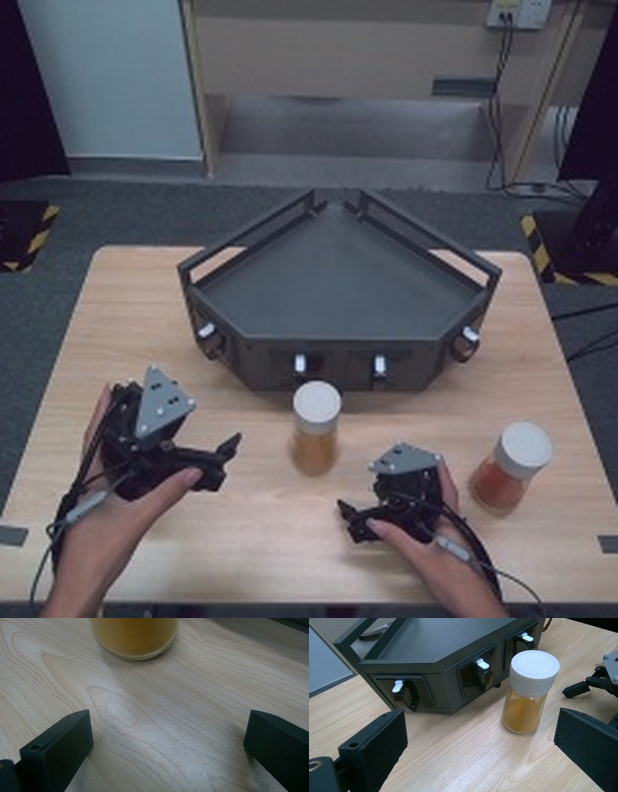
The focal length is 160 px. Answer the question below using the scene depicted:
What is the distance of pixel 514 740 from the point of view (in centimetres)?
27.2

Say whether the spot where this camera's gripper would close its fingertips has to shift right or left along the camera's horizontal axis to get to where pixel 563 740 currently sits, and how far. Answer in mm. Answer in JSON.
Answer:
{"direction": "right", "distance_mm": 46}

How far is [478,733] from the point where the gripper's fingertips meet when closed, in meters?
0.18

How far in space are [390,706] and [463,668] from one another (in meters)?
0.17

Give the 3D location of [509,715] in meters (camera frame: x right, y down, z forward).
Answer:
(0.074, 0.016, 0.253)

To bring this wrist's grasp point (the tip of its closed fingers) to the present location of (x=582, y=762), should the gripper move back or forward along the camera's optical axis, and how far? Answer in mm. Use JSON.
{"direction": "back", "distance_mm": 36}

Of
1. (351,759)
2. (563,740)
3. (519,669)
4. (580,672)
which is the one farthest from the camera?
(580,672)

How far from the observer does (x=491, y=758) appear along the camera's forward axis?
0.26 meters

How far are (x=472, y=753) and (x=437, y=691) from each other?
0.12m

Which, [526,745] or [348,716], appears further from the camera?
[348,716]

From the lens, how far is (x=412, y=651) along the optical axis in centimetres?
27.1

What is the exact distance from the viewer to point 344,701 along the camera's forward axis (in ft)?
1.29

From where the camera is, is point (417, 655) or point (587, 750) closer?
point (587, 750)

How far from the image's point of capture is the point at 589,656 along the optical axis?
382 mm

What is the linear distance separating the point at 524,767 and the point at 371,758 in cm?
23.3

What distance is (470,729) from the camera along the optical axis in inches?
11.61

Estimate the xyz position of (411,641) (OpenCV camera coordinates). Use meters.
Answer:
(-0.097, -0.119, 0.292)

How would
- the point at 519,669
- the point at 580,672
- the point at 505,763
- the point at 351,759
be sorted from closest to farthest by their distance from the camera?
the point at 351,759 → the point at 519,669 → the point at 505,763 → the point at 580,672

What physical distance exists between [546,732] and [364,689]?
1.427ft

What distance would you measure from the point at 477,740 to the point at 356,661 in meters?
0.22

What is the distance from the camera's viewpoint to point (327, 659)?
1.26 m

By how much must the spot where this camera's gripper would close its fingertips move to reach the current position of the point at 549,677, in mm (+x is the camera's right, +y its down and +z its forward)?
(86, -39, 63)

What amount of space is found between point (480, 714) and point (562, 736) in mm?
225

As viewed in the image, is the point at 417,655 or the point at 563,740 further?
the point at 417,655

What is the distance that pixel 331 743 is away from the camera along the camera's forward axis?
0.32m

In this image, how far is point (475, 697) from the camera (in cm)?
31.4

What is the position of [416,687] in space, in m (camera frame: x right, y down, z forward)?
(-0.071, -0.027, 0.238)
